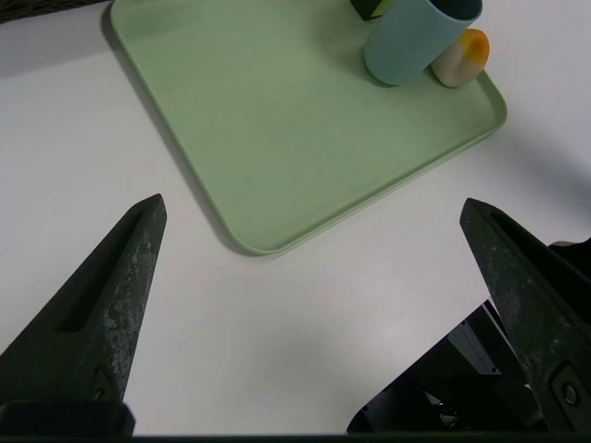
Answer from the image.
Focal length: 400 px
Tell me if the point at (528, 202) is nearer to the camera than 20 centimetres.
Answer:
No.
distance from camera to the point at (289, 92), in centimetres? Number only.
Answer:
38.5
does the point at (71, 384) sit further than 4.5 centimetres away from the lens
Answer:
Yes.
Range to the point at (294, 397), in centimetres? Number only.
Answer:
30.1
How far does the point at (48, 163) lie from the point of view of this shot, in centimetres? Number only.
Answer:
29.1
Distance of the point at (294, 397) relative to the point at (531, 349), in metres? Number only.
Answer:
0.241
